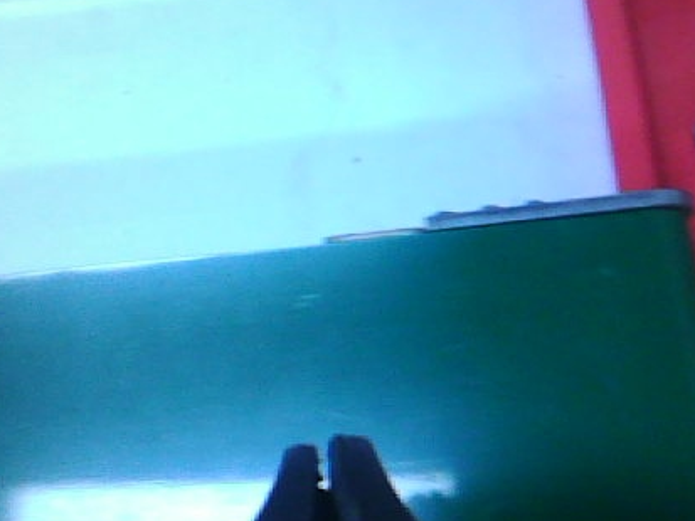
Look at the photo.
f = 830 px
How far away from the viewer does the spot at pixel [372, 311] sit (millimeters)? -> 253
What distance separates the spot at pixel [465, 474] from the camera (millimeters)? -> 235
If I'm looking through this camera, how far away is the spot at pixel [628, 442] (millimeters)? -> 232
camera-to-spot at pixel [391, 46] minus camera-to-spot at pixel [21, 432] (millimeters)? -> 103
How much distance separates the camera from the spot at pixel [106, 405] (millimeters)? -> 255
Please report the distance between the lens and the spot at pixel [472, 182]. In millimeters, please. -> 336
